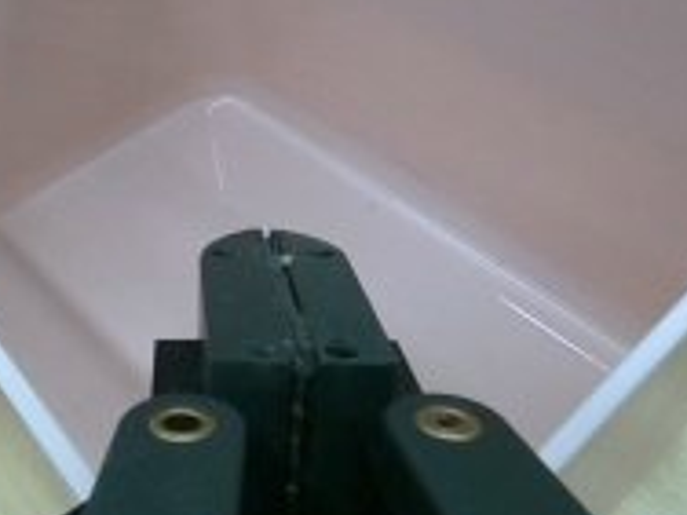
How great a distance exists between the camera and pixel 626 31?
188 mm

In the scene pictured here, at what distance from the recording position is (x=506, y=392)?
23.6cm

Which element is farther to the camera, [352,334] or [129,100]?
[129,100]

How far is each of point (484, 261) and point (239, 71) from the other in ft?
0.387

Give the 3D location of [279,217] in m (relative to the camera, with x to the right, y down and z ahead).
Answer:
(-0.023, -0.014, 0.280)

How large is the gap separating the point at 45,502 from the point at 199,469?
17.2 centimetres

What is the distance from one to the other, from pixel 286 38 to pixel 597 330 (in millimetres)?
136

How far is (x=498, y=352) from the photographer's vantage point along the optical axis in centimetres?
24.5

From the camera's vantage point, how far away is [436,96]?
0.239 m

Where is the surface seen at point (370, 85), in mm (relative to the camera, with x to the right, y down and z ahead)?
(8, -55, 258)

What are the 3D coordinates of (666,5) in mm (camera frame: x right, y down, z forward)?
(66, -52, 178)

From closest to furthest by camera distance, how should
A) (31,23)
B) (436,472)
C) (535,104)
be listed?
(436,472) < (535,104) < (31,23)

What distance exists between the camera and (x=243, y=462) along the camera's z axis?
63 millimetres

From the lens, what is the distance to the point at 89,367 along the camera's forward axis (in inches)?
9.38

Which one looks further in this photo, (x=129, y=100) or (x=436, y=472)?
(x=129, y=100)

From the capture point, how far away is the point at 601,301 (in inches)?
9.44

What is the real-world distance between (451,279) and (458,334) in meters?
0.021

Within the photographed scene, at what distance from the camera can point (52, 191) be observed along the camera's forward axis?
0.286 meters

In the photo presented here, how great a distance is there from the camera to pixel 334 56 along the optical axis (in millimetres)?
262

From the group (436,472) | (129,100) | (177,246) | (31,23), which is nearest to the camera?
(436,472)

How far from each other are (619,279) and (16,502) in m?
0.176
